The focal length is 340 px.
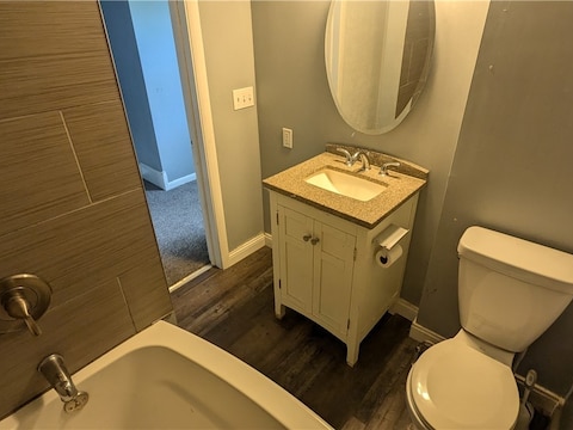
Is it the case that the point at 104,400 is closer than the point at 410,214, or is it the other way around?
the point at 104,400

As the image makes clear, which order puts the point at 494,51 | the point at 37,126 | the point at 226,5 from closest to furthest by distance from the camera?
the point at 37,126 → the point at 494,51 → the point at 226,5

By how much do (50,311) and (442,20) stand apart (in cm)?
159

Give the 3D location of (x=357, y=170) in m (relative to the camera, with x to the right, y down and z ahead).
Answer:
(0.35, -0.22, 1.67)

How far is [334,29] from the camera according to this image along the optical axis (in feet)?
5.17

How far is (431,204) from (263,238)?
50.2 inches

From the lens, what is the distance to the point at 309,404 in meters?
1.50

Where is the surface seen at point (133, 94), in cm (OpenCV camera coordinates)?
(-129, -102, 297)

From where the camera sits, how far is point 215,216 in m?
2.10

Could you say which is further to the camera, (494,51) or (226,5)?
(226,5)

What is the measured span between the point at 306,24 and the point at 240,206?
1.11 metres

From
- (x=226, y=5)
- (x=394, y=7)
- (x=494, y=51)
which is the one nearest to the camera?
(x=494, y=51)

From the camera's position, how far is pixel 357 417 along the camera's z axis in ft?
4.74

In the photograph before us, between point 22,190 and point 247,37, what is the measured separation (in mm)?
1448

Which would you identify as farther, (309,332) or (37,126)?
(309,332)

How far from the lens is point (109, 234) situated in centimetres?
95

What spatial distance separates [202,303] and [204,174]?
0.76 metres

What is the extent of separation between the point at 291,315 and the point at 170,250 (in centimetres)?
108

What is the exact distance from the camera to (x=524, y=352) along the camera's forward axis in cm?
135

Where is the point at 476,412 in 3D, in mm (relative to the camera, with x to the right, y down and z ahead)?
(600, 621, 1042)

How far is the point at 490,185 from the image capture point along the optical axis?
123 centimetres

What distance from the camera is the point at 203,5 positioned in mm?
1609

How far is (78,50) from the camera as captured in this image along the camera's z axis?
0.77m
